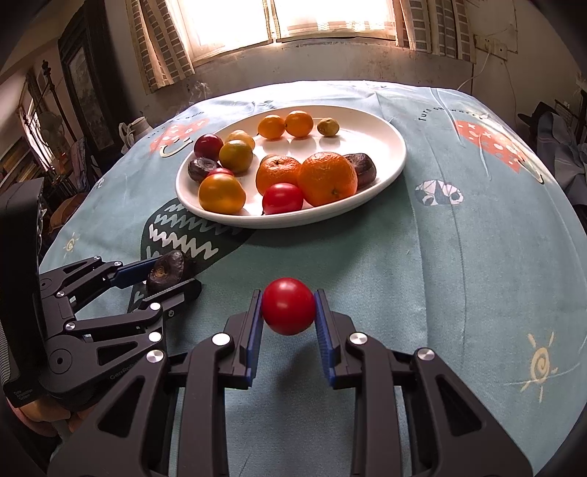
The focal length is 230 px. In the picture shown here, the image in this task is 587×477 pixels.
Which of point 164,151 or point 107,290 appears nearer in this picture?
point 107,290

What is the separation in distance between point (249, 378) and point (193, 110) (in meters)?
0.655

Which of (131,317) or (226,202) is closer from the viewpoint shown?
(131,317)

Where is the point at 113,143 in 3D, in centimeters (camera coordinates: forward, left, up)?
(109.2, 122.9, 66.2)

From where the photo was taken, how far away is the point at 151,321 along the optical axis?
0.107m

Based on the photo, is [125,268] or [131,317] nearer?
[131,317]

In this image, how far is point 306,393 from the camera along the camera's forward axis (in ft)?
0.335

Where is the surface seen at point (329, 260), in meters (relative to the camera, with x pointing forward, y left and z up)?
(0.157, -0.027, -0.015)

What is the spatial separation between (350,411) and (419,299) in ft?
0.242

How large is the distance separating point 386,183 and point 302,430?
0.563 ft

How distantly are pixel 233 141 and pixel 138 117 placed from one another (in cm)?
156.5

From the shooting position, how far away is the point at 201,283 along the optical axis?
168mm

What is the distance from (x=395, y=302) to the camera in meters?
0.118

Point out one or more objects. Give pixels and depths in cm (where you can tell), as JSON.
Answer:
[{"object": "white plate", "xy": [382, 176]}, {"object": "red tomato", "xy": [288, 306], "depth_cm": 10.4}]

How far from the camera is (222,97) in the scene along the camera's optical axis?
1.806 ft

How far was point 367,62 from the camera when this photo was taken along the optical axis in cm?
71.9

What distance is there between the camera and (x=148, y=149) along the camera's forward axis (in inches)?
14.90

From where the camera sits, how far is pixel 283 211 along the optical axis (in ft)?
0.515
